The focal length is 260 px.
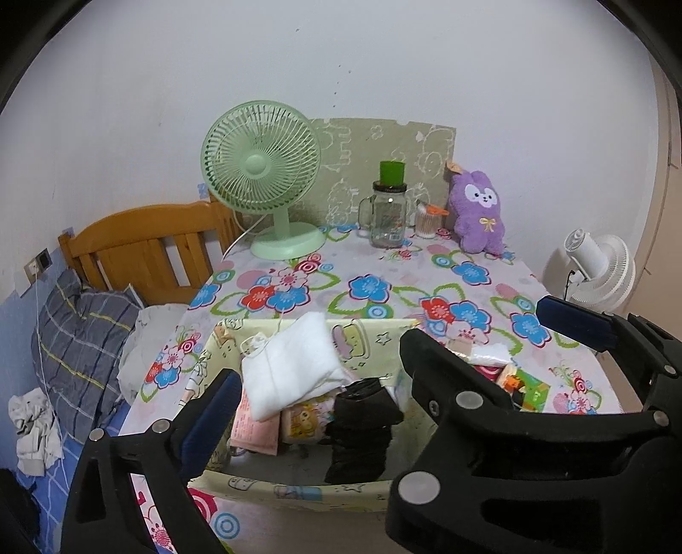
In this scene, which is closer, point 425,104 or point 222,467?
point 222,467

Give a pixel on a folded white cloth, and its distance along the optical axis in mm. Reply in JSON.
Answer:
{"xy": [295, 367], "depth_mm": 196}

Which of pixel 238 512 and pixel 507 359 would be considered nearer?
pixel 238 512

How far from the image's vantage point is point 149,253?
0.69m

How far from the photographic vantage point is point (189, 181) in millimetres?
589

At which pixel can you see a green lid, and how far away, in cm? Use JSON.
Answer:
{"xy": [392, 173], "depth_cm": 48.3}

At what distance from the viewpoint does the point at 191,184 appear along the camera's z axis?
59.5cm

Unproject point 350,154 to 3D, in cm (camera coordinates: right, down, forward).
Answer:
(1.7, -35.3, 57.7)

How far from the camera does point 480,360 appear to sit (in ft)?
0.98

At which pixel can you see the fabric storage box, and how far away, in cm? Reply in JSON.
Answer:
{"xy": [299, 495], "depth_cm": 11.8}

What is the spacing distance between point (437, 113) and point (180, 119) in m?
0.67

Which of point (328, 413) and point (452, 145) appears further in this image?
point (452, 145)

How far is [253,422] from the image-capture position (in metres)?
0.20

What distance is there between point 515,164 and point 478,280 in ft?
1.35

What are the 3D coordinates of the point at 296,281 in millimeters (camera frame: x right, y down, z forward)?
(-87, -29, 472)

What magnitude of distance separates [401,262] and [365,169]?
0.879ft

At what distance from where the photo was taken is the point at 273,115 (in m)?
0.34

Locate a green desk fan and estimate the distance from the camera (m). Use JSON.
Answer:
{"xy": [263, 171], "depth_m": 0.387}

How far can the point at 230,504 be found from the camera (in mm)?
174

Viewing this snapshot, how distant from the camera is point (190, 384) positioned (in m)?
0.18

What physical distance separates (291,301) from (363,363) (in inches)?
8.06

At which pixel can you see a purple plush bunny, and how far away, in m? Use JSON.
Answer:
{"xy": [478, 212], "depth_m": 0.530}

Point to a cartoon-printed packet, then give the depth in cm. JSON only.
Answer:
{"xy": [305, 422], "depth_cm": 19.9}
